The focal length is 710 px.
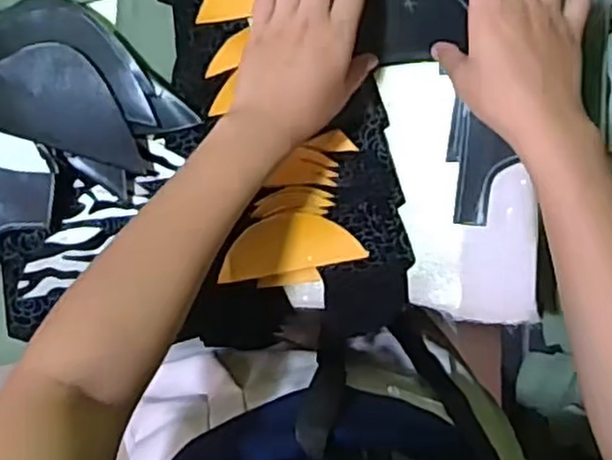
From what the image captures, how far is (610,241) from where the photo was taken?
0.404 m

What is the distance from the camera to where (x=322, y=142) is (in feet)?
1.750

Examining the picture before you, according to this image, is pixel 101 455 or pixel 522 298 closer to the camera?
pixel 101 455

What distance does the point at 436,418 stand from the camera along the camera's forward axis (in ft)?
1.652

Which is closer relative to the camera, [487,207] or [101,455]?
[101,455]

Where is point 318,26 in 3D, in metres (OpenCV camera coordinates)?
(0.008, -0.128, 0.451)

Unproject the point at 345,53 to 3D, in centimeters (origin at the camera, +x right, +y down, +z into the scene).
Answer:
(2.5, -11.2, 45.4)

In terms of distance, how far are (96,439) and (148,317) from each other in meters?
0.065

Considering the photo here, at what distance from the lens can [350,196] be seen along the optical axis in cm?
52.9

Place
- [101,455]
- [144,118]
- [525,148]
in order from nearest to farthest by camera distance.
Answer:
[101,455]
[525,148]
[144,118]

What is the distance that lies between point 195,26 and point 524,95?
23.8 centimetres

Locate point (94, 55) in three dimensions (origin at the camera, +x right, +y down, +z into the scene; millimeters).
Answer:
(-148, -122, 495)

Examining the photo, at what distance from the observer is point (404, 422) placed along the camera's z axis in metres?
0.478

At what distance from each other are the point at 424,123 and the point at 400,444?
23.0 cm

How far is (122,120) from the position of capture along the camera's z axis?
0.508 metres

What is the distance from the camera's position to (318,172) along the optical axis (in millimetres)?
533

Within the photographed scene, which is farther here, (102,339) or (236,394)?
(236,394)

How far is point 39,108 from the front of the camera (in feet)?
1.617

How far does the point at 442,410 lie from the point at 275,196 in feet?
0.655

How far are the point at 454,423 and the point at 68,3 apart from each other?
0.408 meters

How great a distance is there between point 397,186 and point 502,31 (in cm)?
14.8

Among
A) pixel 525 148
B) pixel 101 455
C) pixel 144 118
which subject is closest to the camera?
pixel 101 455

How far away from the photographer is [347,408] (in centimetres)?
46.2
